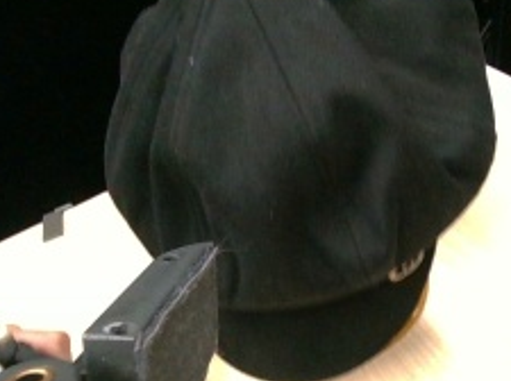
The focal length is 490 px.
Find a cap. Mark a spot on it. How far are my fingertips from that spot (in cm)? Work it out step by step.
Where the fingertips would meet: pixel (362, 275), depth ≈ 11.2 cm
Cap: pixel (298, 137), depth ≈ 19.5 cm
Forward = object depth - fingertip depth = 19.5 - 11.2 = 8.3 cm
Right of the fingertips ≈ -1.9 cm
Down from the fingertips ≈ -4.9 cm
Straight-line distance = √(forward² + right² + down²) = √(8.3² + (-1.9)² + (-4.9)²) = 9.8 cm
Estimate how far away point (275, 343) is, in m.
0.27
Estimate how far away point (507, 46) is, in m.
1.47
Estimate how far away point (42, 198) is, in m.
1.17
